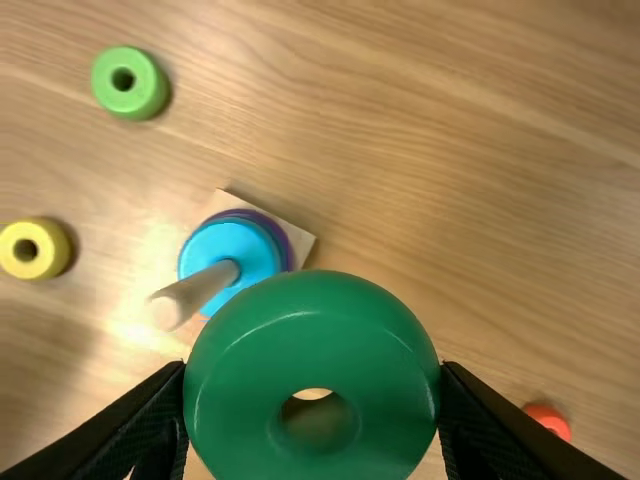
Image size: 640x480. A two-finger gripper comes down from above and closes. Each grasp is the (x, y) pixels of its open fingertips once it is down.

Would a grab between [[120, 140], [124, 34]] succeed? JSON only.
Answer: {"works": true}

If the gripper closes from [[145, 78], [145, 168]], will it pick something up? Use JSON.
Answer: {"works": false, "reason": "finger_hits_object"}

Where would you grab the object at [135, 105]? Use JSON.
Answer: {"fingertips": [[107, 126], [162, 50]]}

